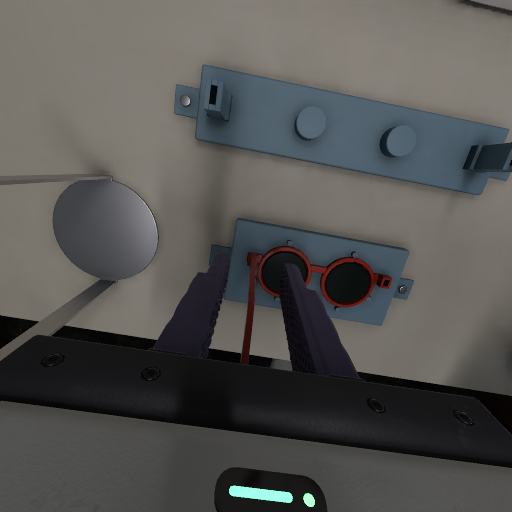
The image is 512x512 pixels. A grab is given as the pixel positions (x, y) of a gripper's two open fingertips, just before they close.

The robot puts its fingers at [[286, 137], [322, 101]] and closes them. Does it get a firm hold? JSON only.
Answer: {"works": true}

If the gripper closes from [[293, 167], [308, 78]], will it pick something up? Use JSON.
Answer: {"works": true}

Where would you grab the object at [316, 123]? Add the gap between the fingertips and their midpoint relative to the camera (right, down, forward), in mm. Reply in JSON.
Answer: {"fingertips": [[290, 103], [325, 146]], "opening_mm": 49, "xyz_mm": [46, -116, 236]}

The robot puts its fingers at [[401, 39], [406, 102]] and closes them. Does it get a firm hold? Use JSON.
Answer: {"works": false, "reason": "misses"}

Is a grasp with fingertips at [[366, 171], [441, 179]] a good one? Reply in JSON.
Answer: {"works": false, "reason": "misses"}

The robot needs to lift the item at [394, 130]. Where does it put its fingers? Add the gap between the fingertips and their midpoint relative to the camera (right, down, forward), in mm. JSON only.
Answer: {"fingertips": [[393, 113], [398, 168]], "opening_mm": 47, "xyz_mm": [126, -103, 240]}

